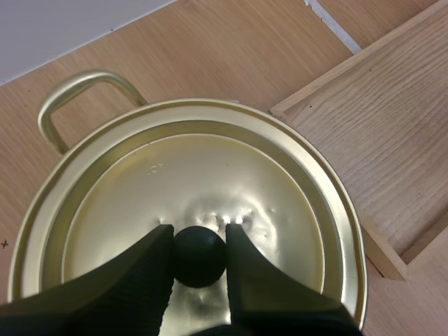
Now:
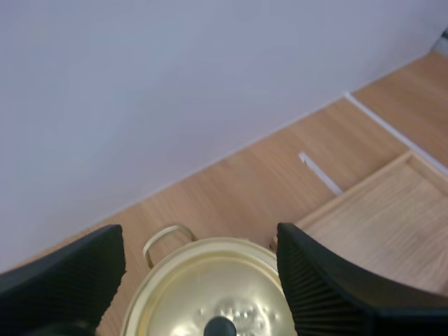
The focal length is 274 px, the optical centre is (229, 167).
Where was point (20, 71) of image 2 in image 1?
out of view
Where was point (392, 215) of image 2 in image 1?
[427, 80]
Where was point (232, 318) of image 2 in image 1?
[216, 228]
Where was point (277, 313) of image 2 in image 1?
[291, 216]
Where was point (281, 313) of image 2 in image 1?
[296, 215]
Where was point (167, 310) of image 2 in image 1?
[102, 221]
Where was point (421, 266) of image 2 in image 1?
out of view
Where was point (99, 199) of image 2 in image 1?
out of view
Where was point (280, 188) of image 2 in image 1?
[274, 42]
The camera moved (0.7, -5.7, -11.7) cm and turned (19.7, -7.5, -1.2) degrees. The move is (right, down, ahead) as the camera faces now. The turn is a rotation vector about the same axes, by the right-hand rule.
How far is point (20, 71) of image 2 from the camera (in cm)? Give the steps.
Same point in image 1: out of view, so can't triangulate
Depth by eye ≈ 18.1 cm
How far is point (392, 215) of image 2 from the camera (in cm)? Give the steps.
Same point in image 1: (427, 80)
Lens distortion: small
With the camera's turn undone = (427, 80) rotated by (-19.7, 7.5, 1.2) degrees = (477, 178)
Disparity in x = 477 − 392 = 85 px
Pixels from centre = 477 − 229 = 248 px
Depth = (focal length × move right − pixels from centre × move ahead) / disparity = (274 × 0.7 − 248 × (-11.7)) / 85 = (191.8 − (-2901.6)) / 85 = 3093.4 / 85 = 36.4 cm
